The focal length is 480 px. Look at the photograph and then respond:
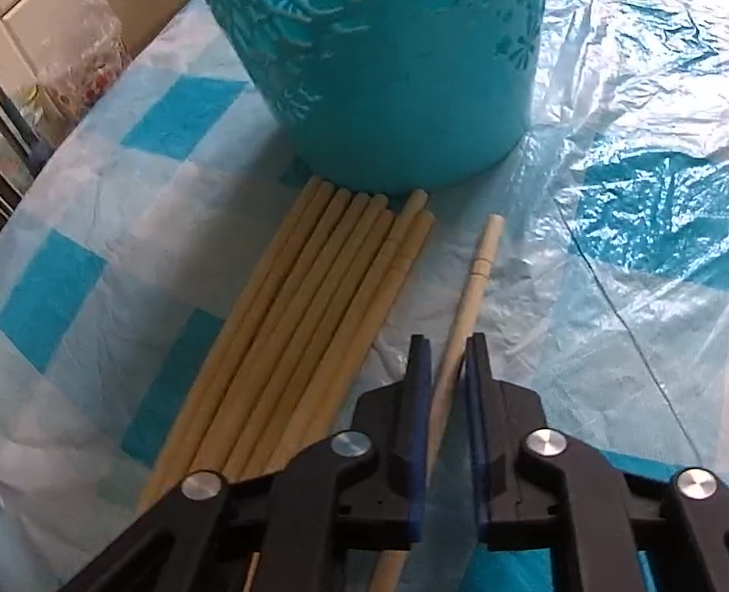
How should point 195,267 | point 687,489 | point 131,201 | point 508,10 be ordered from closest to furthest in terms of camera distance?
point 687,489 → point 508,10 → point 195,267 → point 131,201

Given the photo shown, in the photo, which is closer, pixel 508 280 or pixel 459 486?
pixel 459 486

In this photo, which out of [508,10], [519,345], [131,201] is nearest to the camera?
[508,10]

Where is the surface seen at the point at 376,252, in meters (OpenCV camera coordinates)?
(0.004, -0.014, 0.154)

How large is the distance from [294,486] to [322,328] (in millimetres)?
72

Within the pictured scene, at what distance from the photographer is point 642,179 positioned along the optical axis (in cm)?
14.1

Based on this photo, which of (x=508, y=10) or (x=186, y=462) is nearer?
(x=508, y=10)

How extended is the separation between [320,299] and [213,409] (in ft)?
0.16

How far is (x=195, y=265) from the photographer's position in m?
0.17

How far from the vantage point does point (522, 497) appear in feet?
0.23

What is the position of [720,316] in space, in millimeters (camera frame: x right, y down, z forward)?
(102, 9, 113)

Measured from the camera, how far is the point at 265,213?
0.17 metres

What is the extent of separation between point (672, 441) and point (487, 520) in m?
0.07

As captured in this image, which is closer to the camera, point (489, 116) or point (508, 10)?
point (508, 10)

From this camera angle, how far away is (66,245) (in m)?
0.19

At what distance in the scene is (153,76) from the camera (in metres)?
0.24

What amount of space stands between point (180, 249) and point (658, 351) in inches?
6.53

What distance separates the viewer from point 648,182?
140 mm

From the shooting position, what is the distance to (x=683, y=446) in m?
0.10

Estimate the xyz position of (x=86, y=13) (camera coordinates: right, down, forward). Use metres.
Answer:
(-0.603, -0.534, 0.739)

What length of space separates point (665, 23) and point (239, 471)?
263 millimetres

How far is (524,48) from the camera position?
0.12 m
